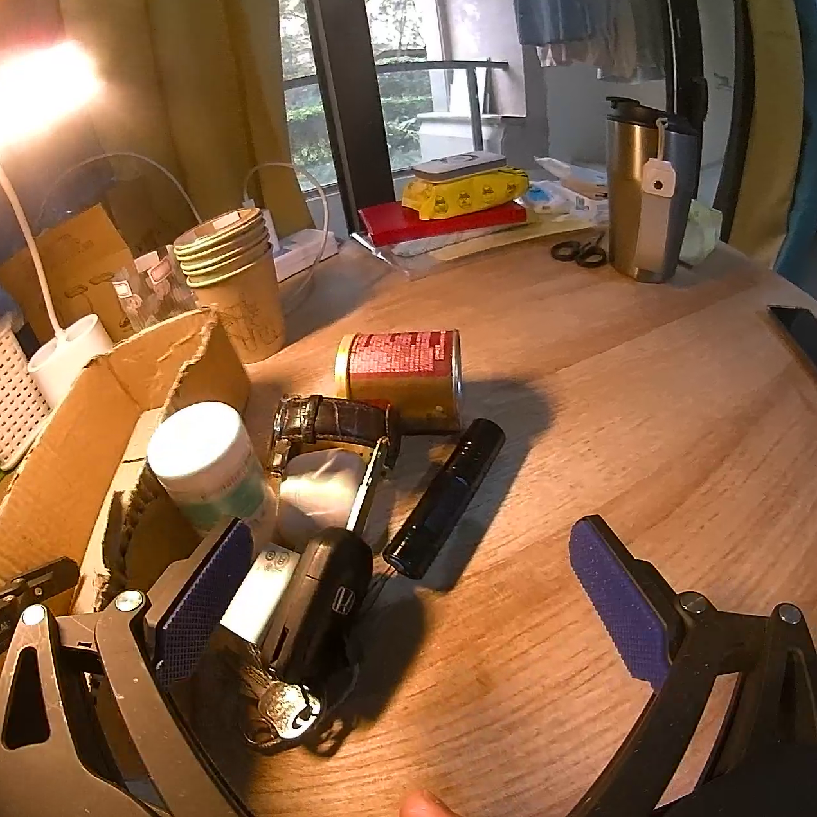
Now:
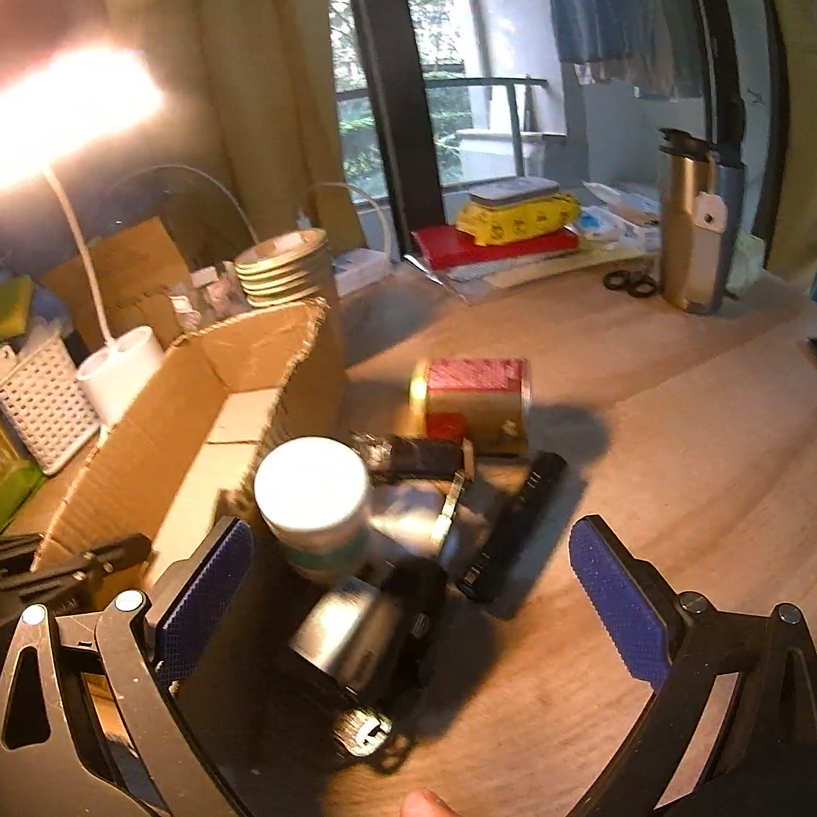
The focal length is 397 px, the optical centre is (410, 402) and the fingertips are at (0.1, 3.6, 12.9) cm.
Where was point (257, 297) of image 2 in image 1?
[194, 277]
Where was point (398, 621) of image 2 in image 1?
[318, 597]
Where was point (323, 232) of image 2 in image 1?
[260, 210]
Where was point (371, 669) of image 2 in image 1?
[290, 647]
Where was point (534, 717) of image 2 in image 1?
[474, 699]
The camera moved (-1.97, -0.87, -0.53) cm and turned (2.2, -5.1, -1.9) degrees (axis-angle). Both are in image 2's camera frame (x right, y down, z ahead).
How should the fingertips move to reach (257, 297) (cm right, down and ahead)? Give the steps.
Same point in image 1: (194, 277)
Lens distortion: too large to triangulate
Estimated depth ~ 26.8 cm
Right of the camera ~ -11.2 cm
Down from the camera ~ -7.7 cm
Offset = (right, down, depth) - fingertips = (-11.2, -7.7, 26.8) - (0.1, 3.6, 12.9) = (-11.3, -11.3, 13.9) cm
If I closed now, would that point be between the fingertips? no
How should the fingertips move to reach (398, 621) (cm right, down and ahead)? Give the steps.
Same point in image 1: (318, 597)
Lens distortion: too large to triangulate
Estimated depth ~ 13.3 cm
Right of the camera ~ -0.4 cm
Down from the camera ~ 8.2 cm
Offset = (right, down, depth) - fingertips = (-0.4, 8.2, 13.3) - (0.1, 3.6, 12.9) = (-0.5, 4.6, 0.4) cm
If I closed now, would that point be between the fingertips? no
